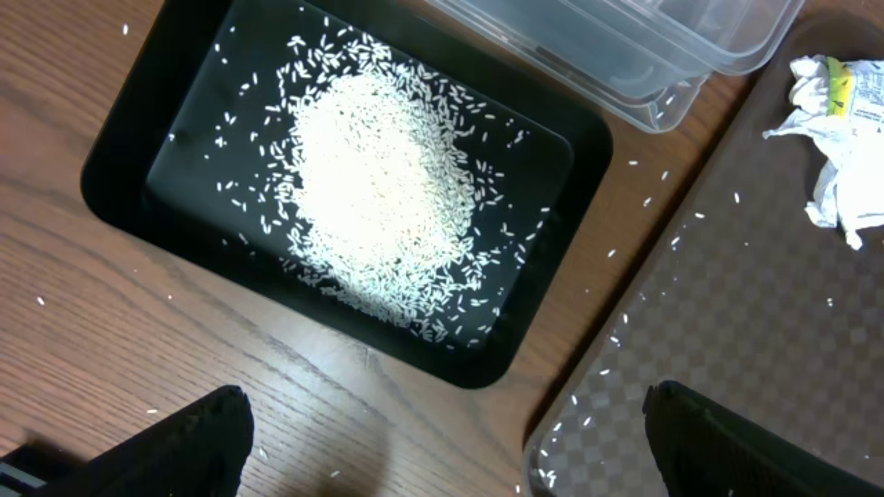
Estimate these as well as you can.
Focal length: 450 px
- If this photo were cut into a left photo and a right photo, which one, left or right, would the white tissue mostly be missing from?
= left
- The white tissue would fall on which page of a book spread, left or right, if the image is printed mirrored?
= left
